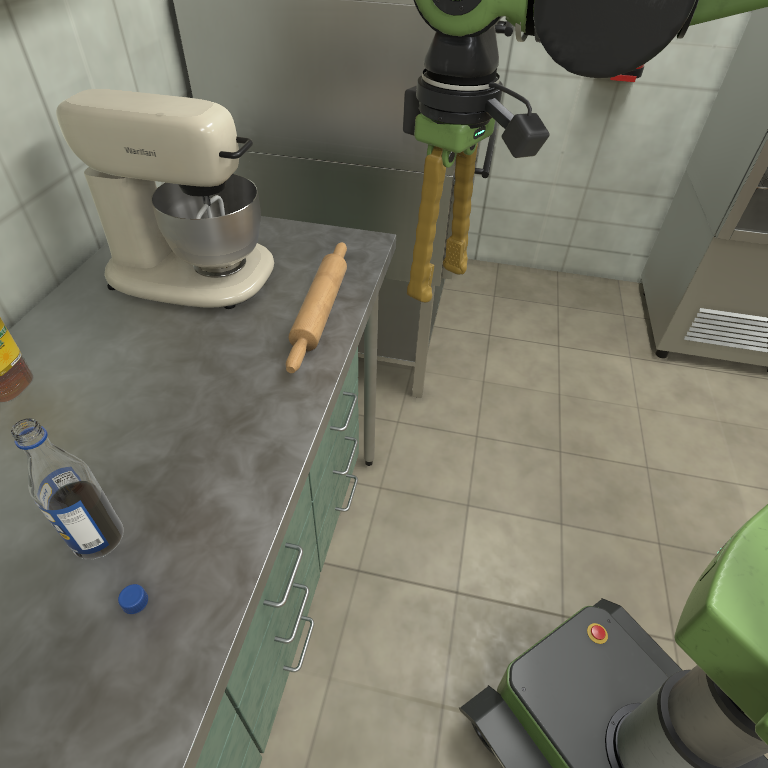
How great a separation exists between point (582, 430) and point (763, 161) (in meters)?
1.04

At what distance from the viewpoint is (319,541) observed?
4.702ft

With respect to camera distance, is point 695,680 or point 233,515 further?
point 695,680

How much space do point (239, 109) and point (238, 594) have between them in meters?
1.32

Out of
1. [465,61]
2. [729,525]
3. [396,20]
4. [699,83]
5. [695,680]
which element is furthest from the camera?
[699,83]

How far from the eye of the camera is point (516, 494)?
1858mm

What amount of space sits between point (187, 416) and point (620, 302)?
2341 millimetres

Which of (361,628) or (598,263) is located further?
(598,263)

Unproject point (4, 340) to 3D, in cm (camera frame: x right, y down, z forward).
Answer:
(-60.6, -6.9, 87.1)

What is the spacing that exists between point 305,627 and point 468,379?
1.16 metres

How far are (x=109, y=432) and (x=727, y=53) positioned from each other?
8.176 feet

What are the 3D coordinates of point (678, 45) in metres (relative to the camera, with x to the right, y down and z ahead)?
(1.123, -1.291, 2.080)

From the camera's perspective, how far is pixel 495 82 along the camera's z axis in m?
0.43

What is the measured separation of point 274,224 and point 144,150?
433 mm

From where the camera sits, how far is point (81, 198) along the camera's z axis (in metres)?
1.19

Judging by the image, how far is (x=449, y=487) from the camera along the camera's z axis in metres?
1.87

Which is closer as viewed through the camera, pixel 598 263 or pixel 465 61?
pixel 465 61

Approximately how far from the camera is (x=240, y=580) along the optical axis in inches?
27.86

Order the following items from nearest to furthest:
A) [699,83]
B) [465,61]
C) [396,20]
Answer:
[465,61], [396,20], [699,83]

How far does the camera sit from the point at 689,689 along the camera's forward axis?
89.2 cm

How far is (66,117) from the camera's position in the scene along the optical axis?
3.102 feet

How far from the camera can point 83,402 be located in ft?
3.02

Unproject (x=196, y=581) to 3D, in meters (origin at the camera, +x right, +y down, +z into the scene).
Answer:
(-0.242, 0.255, 0.705)
